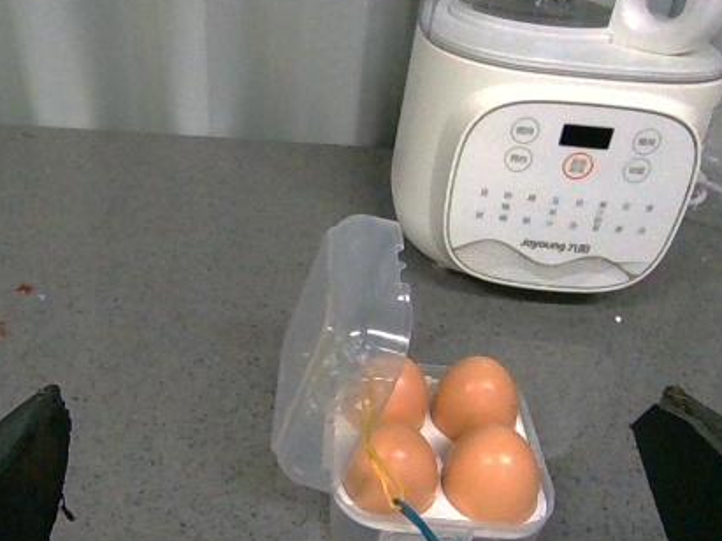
Given that the egg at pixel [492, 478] won't move, must the box at pixel [313, 434] go left or right to reach it? Return JSON.
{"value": "right"}

Robot gripper fingers open to 10 cm: is the egg too wide to fit between them? Return JSON.
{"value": false}

